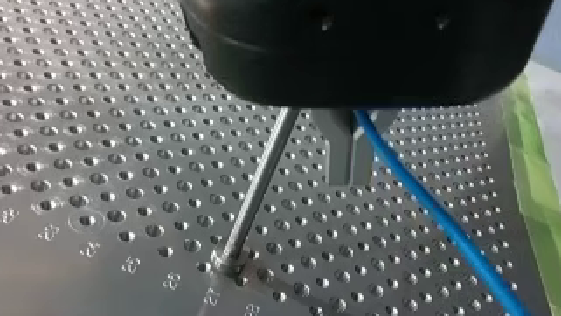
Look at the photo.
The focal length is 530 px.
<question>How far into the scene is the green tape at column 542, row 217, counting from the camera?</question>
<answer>40.9 cm</answer>
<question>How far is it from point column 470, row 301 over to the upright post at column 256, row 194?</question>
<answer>15.5 cm</answer>
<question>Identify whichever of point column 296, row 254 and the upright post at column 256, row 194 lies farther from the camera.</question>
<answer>point column 296, row 254</answer>
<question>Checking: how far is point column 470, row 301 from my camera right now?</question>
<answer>30.7 cm</answer>
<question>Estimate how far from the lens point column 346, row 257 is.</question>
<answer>30.0 cm</answer>
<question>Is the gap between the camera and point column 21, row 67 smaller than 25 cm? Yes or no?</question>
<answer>no</answer>
